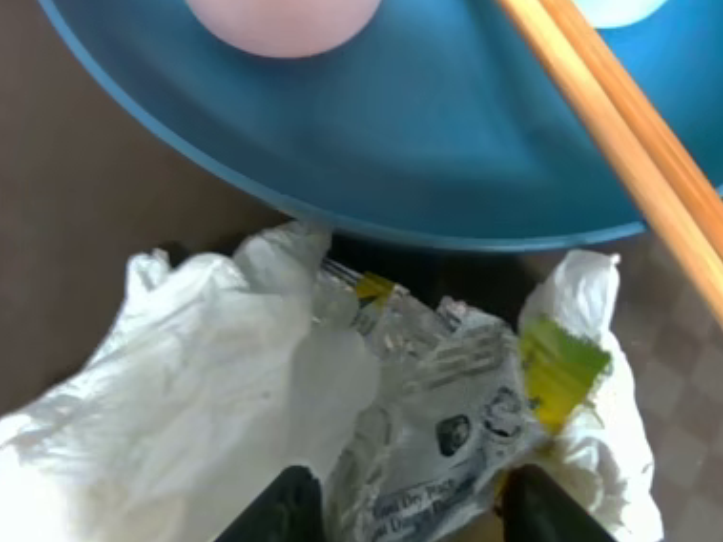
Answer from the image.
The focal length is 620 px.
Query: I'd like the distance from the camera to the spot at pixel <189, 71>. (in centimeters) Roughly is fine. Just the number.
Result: 16
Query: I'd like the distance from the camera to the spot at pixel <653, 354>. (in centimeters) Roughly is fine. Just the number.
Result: 16
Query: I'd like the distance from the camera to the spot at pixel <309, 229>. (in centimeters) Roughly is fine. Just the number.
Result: 14
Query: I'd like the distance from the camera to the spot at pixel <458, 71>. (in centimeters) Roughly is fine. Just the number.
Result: 18
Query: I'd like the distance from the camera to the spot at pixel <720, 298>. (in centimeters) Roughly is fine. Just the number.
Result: 10
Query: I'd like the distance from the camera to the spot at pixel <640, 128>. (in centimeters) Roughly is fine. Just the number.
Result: 12
